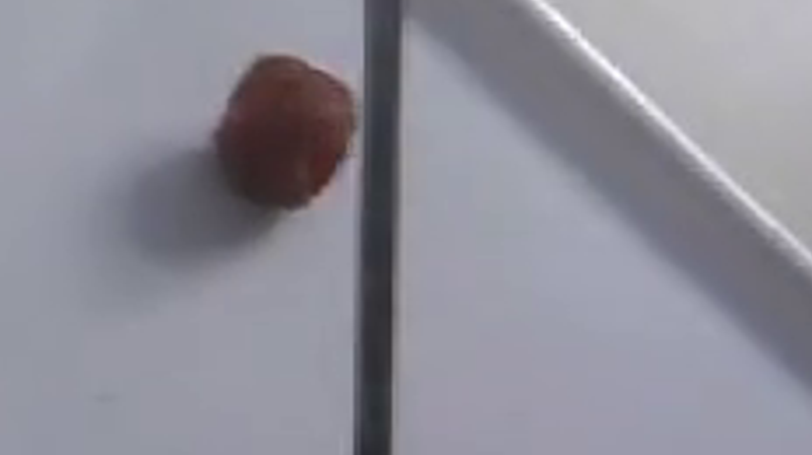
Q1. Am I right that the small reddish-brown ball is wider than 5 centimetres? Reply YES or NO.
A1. NO

